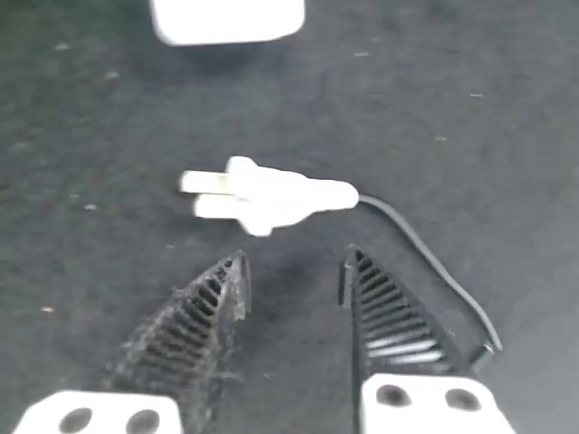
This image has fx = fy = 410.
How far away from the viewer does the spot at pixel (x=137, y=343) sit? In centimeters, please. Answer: I'd estimate 8.8 centimeters.
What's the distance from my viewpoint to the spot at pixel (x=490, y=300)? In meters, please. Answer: Roughly 0.195 meters from the viewpoint.
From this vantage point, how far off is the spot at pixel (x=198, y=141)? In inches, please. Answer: It's 4.5 inches away.
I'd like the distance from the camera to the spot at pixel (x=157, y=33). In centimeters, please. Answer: About 10.2 centimeters.
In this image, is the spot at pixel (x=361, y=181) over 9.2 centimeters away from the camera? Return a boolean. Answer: True
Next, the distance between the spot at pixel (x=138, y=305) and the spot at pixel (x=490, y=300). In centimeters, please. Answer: Looks like 15.8 centimeters.
